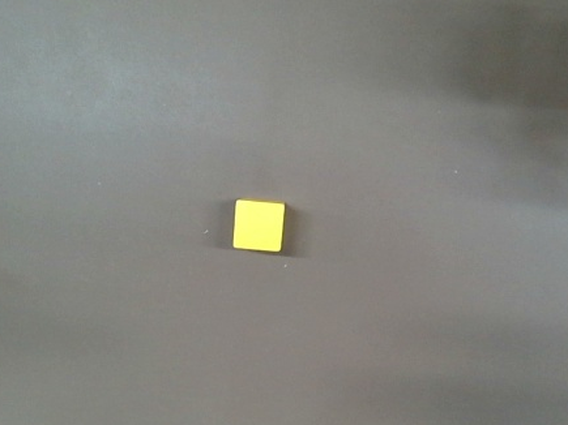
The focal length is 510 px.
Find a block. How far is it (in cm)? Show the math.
Pixel: (259, 219)
Opposite edges: (234, 223), (282, 227)
Size in pixels = sqrt((282 - 234)**2 + (227 - 223)**2) = 48 px
Actual size ~ 5.0 cm
Depth = focal length * actual size / size in pixels = 510 * 5.0 / 48 = 53.1 cm
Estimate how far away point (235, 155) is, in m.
0.56
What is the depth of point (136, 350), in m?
0.60
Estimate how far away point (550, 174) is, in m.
0.56
